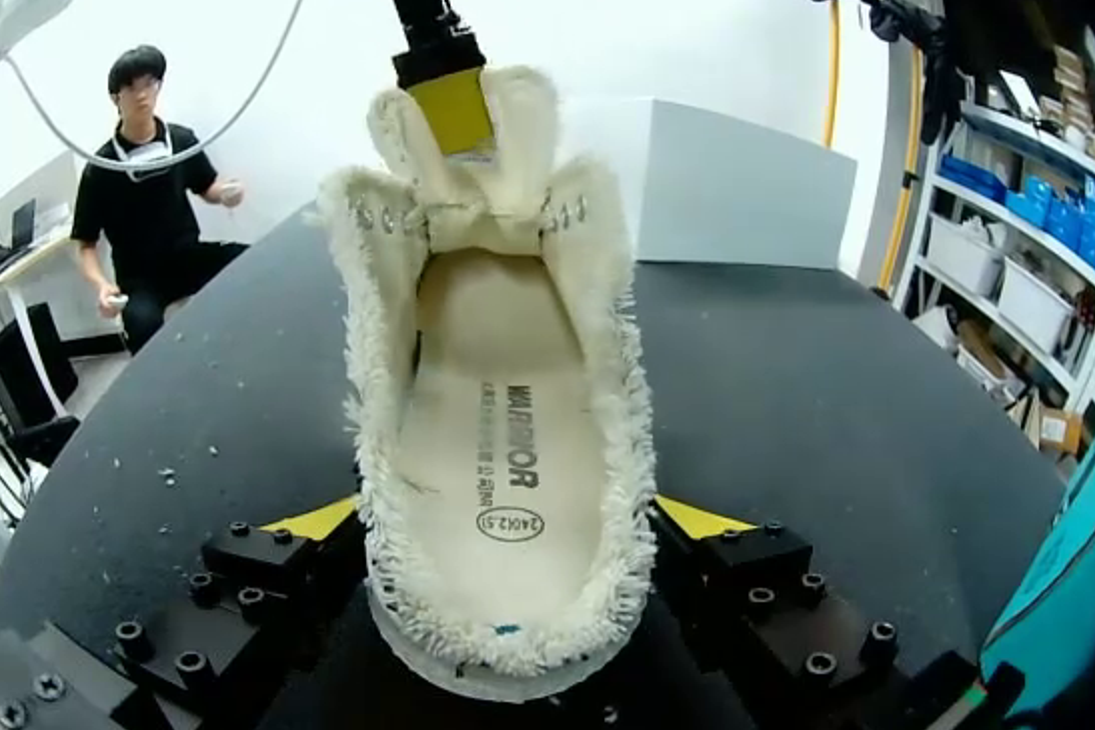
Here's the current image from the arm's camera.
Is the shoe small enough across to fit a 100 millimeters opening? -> Yes.
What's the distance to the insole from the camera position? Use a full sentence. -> By my estimate, the insole is 126 millimeters from the camera.
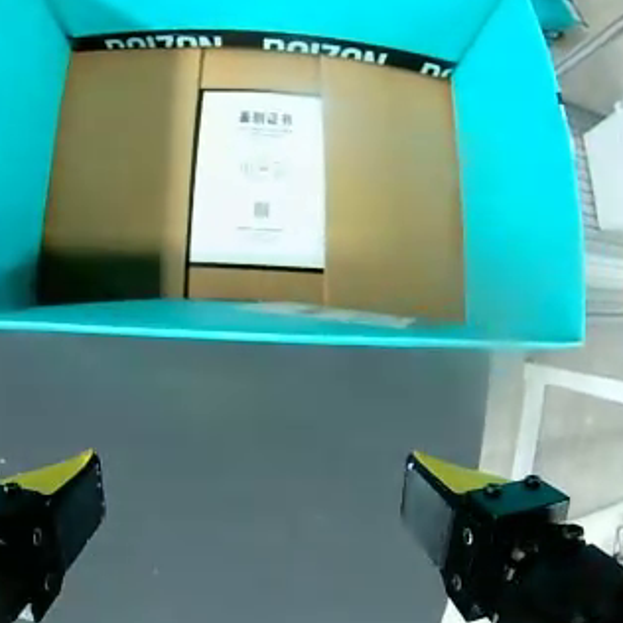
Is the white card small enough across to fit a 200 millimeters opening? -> Yes.
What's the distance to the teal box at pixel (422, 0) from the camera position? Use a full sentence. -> By my estimate, the teal box at pixel (422, 0) is 250 millimeters from the camera.
